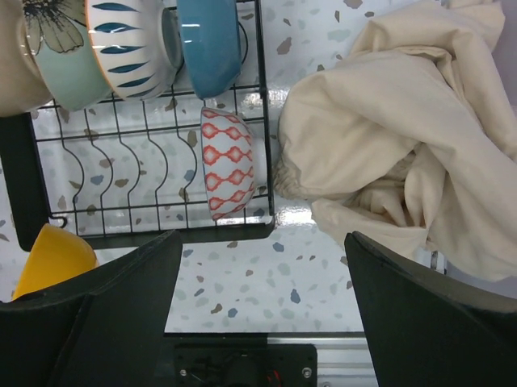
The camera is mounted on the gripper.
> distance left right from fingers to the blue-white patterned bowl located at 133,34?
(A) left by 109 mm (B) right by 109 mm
(A)
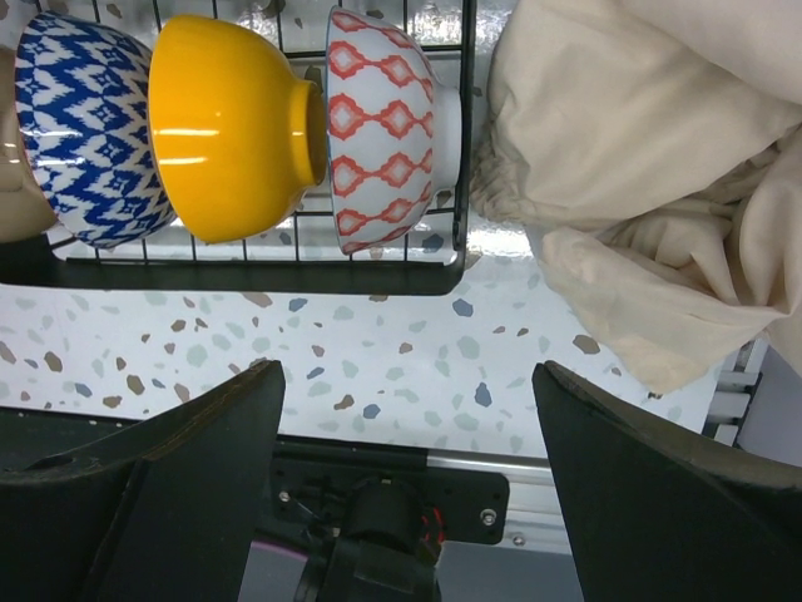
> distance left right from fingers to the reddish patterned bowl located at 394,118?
Left by 6 mm.
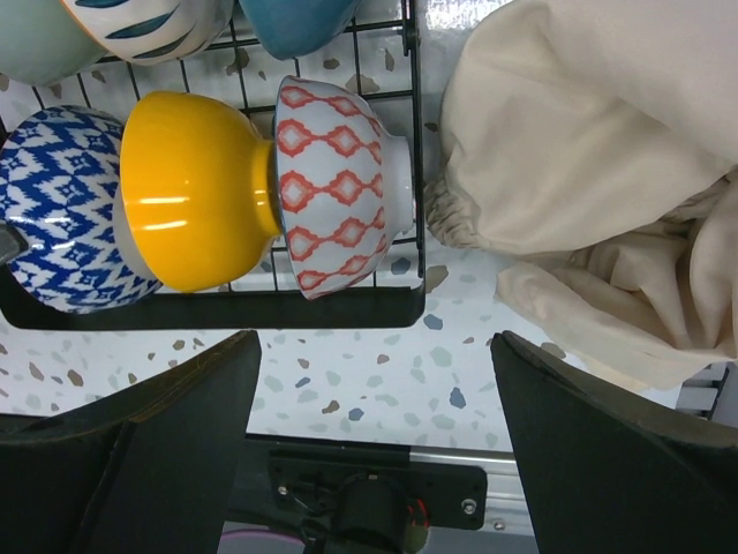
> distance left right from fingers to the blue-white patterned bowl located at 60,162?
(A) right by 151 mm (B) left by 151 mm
(B)
